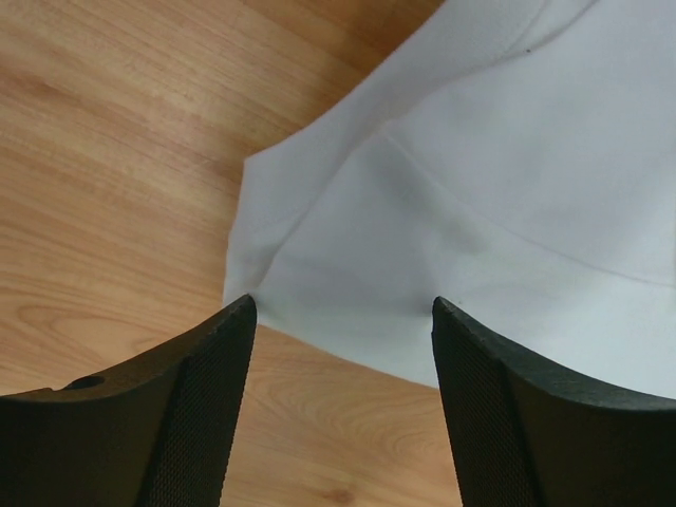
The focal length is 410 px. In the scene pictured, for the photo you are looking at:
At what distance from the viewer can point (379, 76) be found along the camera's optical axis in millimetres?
130

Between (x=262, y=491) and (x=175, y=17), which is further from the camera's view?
(x=262, y=491)

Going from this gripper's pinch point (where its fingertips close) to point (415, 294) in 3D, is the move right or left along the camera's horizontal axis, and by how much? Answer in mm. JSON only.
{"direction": "right", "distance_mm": 29}

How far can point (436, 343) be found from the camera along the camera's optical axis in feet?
0.463

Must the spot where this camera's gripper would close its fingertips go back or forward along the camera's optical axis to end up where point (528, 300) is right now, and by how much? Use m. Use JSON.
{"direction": "forward", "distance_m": 0.022}

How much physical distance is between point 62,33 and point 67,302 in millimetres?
94

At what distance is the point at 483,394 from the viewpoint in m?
0.094

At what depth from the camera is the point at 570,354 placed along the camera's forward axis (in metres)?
0.186

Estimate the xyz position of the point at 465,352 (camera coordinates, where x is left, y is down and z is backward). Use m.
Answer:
(-0.032, 0.025, -0.108)

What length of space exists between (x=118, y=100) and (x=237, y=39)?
4.2 cm

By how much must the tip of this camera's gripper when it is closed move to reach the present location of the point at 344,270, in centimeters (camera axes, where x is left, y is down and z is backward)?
(-0.1, -1.5, -0.7)

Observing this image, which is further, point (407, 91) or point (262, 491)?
point (262, 491)

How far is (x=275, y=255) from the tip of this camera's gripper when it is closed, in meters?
0.033

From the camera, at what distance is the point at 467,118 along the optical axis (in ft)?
0.453

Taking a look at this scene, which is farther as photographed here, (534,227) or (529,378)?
(534,227)

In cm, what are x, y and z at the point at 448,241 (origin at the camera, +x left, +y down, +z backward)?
(-3.8, -0.6, -15.4)

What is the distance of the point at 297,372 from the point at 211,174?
9.0 centimetres

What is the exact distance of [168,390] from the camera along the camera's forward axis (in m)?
0.078

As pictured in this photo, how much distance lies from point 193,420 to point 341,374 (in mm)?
97

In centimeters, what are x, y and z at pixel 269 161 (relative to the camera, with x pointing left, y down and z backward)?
(2.5, -3.2, -13.8)

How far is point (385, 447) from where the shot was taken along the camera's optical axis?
0.203 m

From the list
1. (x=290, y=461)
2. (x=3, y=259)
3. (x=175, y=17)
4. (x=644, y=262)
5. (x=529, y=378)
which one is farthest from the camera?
(x=290, y=461)

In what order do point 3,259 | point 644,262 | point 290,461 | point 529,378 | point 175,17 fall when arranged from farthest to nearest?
point 290,461 → point 644,262 → point 3,259 → point 175,17 → point 529,378

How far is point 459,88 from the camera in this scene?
13.4 cm

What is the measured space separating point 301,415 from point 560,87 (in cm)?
16.8

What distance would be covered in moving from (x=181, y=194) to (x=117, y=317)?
59 mm

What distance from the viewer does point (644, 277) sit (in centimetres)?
17.1
